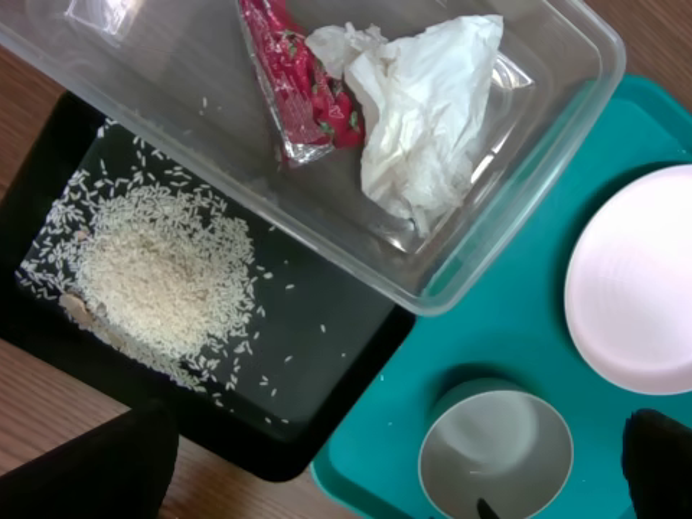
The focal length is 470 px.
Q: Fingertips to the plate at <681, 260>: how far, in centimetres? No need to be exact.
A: Roughly 37cm.
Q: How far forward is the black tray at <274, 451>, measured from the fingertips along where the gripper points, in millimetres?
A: Close to 206mm.
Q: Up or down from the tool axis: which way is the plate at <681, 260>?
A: Go down.
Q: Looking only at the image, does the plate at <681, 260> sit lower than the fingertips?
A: No.
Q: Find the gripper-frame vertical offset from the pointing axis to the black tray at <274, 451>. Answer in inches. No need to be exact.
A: It's 9in down.
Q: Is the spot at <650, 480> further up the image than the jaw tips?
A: No.
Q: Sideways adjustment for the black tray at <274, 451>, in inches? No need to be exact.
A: 4in to the left.
